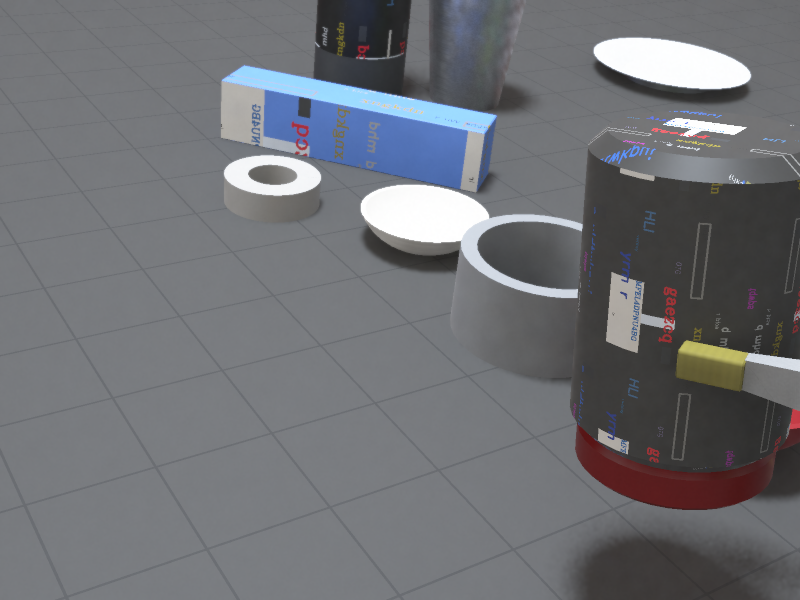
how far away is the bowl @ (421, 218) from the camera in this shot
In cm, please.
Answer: Approx. 67.9 centimetres.
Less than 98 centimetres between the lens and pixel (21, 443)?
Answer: Yes.
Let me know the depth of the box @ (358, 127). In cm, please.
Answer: Approx. 73.5 centimetres.
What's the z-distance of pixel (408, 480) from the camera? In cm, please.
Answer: Approx. 46.1 centimetres.
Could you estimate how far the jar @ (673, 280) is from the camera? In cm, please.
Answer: Approx. 32.4 centimetres.
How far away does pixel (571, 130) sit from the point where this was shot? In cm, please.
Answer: Approx. 85.8 centimetres.
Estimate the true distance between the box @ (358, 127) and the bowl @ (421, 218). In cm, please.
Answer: Approx. 9.8 centimetres.
